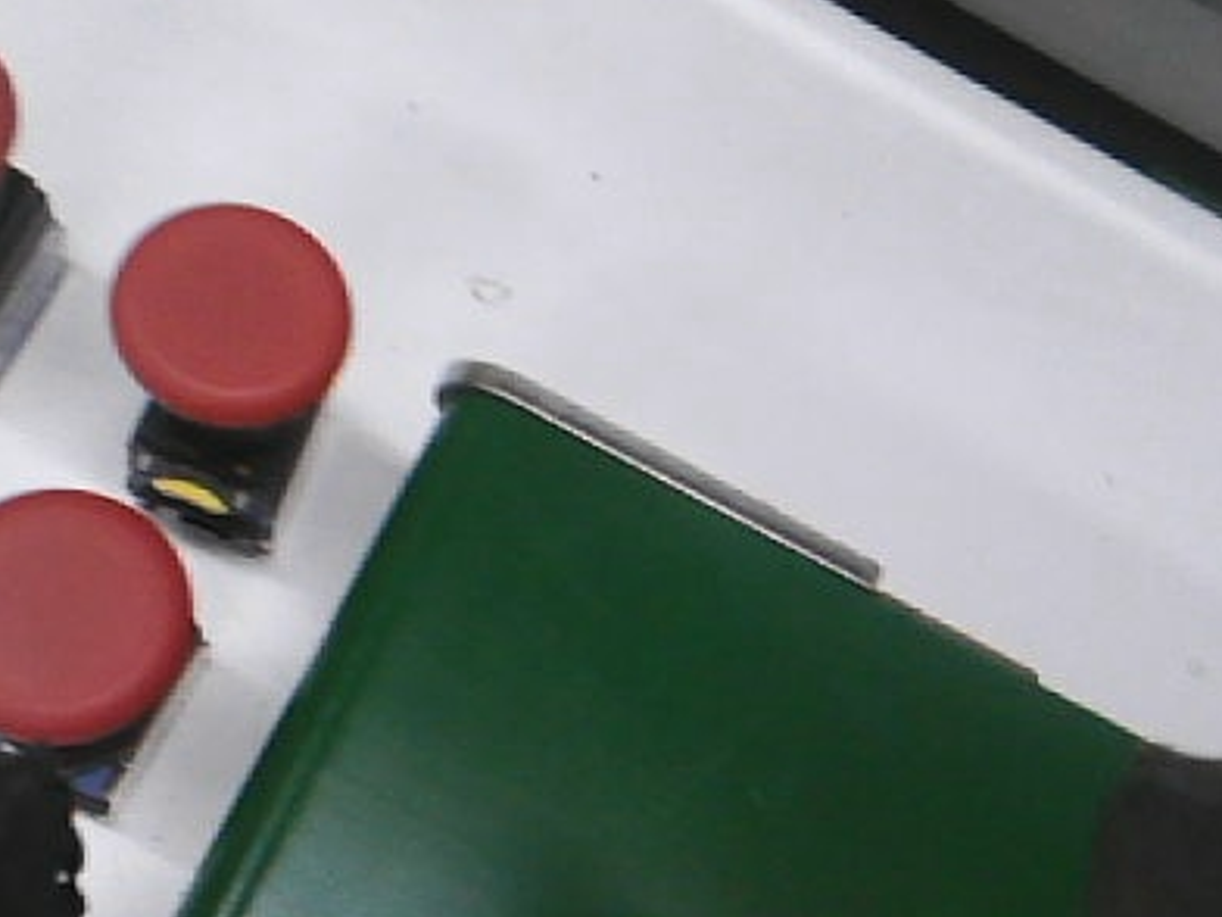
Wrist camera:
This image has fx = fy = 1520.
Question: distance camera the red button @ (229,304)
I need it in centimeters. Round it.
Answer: 24 cm

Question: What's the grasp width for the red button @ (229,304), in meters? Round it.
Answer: 0.04 m

